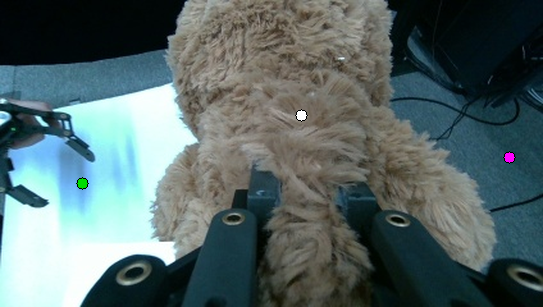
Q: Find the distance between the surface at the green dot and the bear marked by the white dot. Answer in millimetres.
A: 491
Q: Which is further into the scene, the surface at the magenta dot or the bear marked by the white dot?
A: surface at the magenta dot
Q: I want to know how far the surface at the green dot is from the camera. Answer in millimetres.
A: 461
